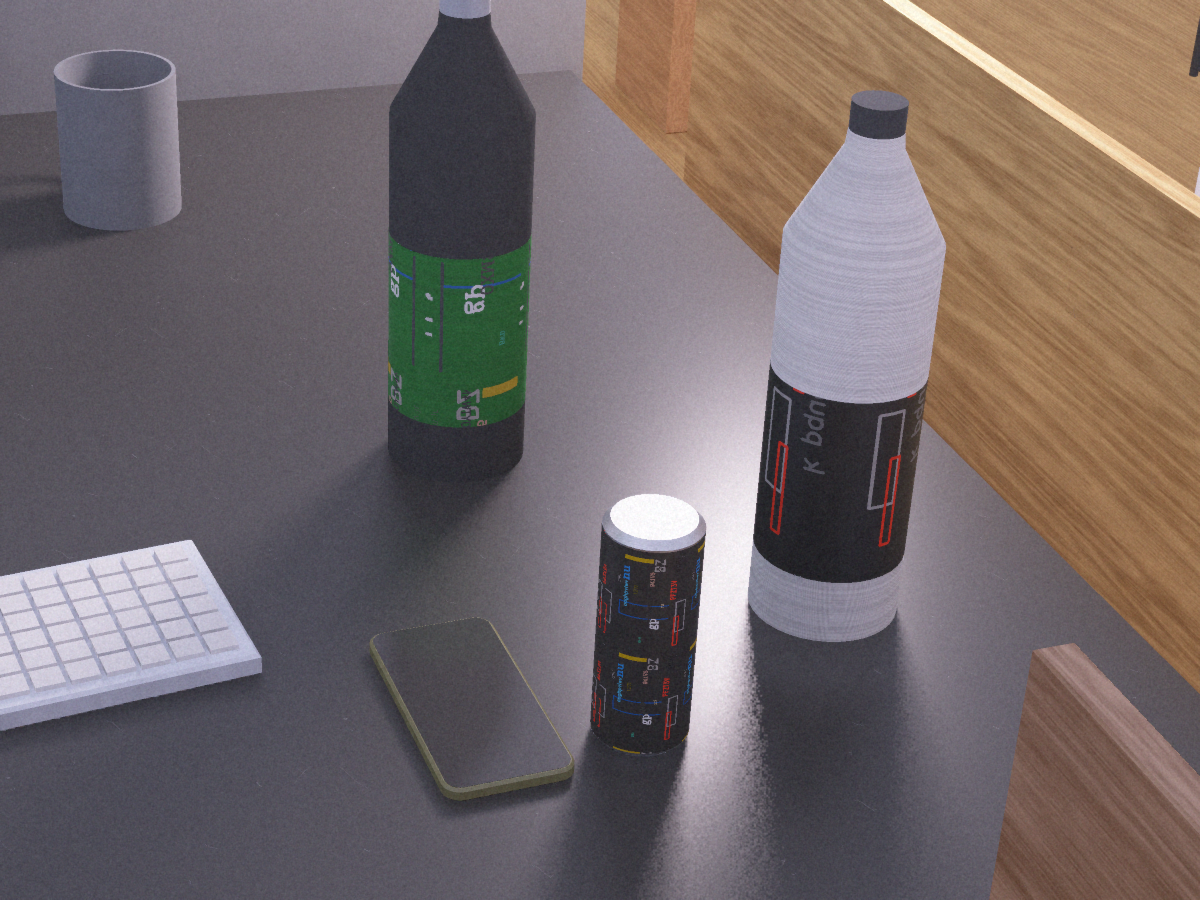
(1) The surface at (817, 185) and the surface at (923, 436): which is further from the camera?
Solution: The surface at (923, 436).
(2) Which is at a greater distance from the camera, the mug seen at (118, 139) or the phone seen at (470, 709)?
Solution: The mug.
(3) I need to know: is the surface at (942, 652) over 2m from the camera?
Solution: No.
(4) Tell me the depth offset from the bottle seen at (459, 254) to the surface at (538, 225).
Solution: Approximately 0.44m.
(5) Which is the closer of the two, the surface at (927, 459) or the surface at (70, 630)?
Solution: The surface at (70, 630).
(6) Checking: how far is the surface at (409, 63) from my camera right now?
Solution: Approximately 2.03m.
